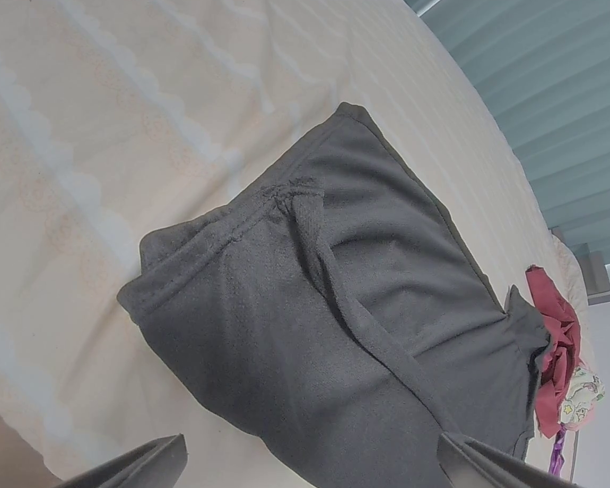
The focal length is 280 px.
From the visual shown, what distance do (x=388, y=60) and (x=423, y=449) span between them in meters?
0.547

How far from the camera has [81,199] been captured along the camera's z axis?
0.387 feet

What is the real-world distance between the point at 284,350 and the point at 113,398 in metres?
0.089

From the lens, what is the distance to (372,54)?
0.397 meters

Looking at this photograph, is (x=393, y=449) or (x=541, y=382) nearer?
(x=393, y=449)

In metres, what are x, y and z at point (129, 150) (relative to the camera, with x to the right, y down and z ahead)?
(-0.097, -0.056, 0.140)

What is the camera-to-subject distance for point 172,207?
0.142 meters

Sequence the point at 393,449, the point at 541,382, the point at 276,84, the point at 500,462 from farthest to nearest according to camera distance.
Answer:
the point at 541,382 → the point at 276,84 → the point at 393,449 → the point at 500,462

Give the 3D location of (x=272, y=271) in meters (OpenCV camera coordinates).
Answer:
(-0.018, 0.015, 0.156)

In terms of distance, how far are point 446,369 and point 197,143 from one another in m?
0.279

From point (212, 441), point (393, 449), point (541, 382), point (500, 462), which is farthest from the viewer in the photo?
point (541, 382)

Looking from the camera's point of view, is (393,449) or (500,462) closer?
(500,462)

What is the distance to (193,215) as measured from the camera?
0.147 metres

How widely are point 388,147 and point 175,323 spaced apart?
0.253 m

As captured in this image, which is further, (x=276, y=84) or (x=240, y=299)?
(x=276, y=84)

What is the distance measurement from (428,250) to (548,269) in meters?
0.890

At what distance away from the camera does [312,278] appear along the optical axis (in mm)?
170

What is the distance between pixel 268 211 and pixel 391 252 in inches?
4.42

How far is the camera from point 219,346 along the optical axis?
12.3 cm

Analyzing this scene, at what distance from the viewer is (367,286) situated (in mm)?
197

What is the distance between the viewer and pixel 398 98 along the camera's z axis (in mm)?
380

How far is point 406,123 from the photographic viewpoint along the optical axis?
14.26 inches

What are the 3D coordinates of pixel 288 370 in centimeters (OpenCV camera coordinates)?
(-0.9, 6.8, 13.9)
